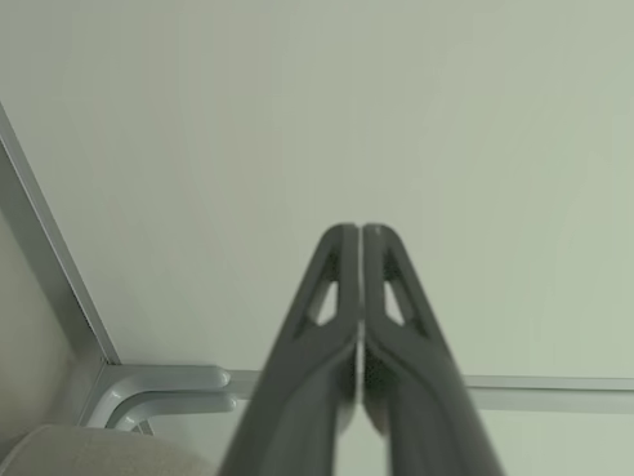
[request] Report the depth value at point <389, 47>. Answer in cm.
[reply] 56.9
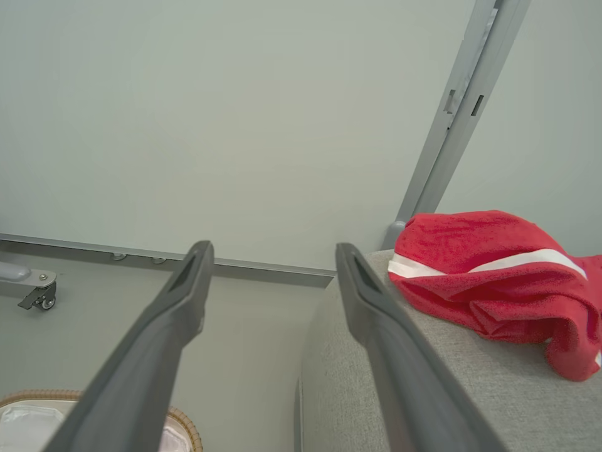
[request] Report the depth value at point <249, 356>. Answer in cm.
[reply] 60.9
